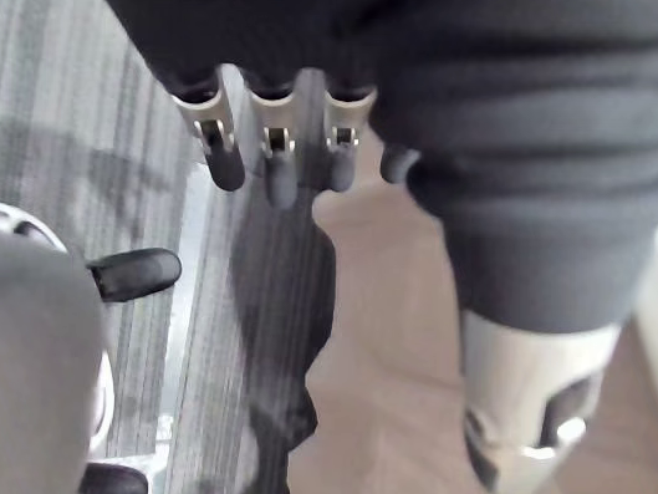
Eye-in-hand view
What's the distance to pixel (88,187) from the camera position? It's roughly 0.536 meters from the lens.
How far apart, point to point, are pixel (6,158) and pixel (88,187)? About 0.097 meters.
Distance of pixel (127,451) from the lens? It's about 0.567 meters away.
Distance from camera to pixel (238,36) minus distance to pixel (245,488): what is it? Just about -0.590 meters.
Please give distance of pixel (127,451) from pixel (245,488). Straight line: 0.223 meters.
